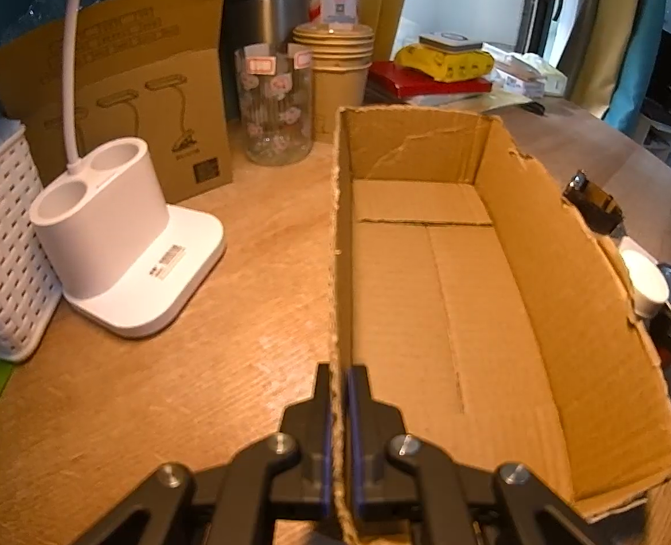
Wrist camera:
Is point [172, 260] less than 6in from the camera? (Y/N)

N.

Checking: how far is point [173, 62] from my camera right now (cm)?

Roughly 19.2cm from the viewpoint.

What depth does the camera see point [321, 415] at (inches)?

Roughly 3.5in from the viewpoint.

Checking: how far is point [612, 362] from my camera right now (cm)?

11.5cm or so.

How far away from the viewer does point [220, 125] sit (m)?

Maybe 0.248m.

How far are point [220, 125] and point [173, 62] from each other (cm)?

~6.7cm

